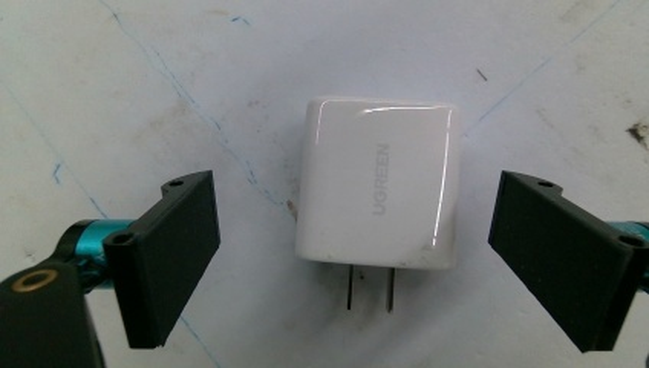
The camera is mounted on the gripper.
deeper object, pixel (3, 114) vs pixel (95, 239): pixel (3, 114)
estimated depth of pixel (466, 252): 118 millimeters
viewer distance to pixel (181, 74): 132 millimeters
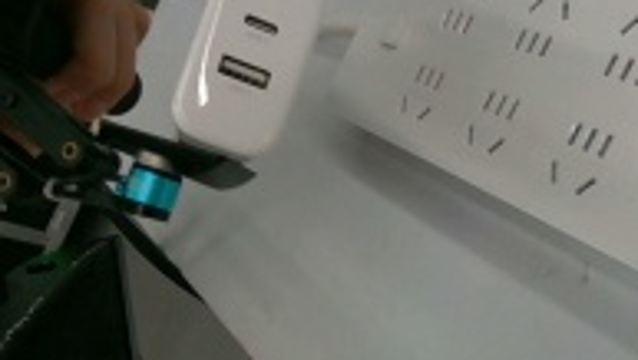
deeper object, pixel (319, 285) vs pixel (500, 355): pixel (319, 285)
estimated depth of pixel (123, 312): 100 millimeters
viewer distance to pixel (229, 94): 172 millimeters
